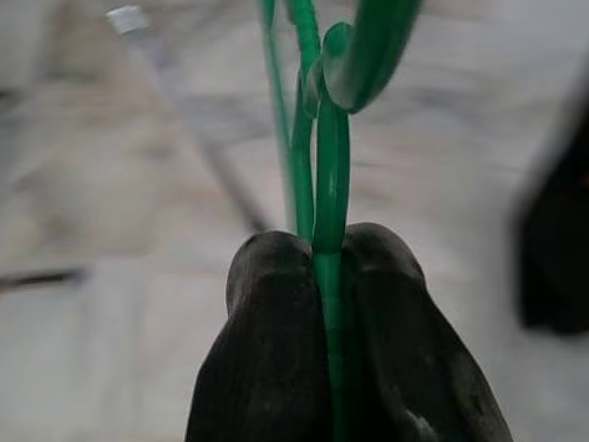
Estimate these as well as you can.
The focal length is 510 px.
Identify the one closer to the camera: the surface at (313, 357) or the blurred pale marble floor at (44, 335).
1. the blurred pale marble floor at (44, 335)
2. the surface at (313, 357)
2. the surface at (313, 357)
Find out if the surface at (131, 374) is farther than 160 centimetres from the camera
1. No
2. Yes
1. No
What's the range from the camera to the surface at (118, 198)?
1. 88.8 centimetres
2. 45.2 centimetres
1. 88.8 centimetres
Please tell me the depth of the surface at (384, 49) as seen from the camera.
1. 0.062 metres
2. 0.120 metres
1. 0.062 metres
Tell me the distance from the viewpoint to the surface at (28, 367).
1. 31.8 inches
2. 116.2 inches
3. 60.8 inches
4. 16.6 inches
1. 31.8 inches
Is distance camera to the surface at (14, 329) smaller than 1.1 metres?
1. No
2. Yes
2. Yes
